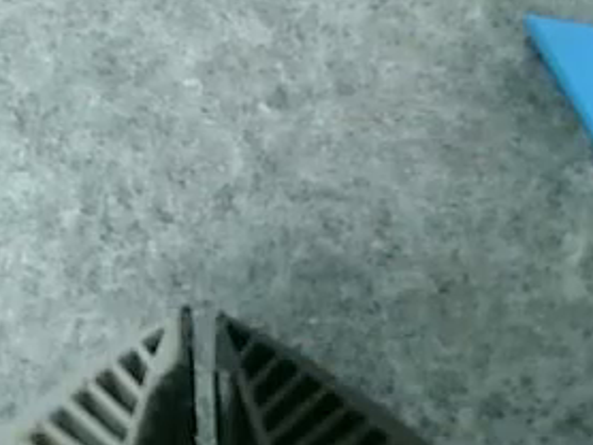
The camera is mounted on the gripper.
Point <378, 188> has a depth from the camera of 14.7 cm.
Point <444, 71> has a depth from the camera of 15.1 cm.
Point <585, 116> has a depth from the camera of 14.1 cm.
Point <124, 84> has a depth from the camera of 14.9 cm.
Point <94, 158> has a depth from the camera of 14.7 cm.
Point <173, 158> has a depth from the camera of 14.7 cm.
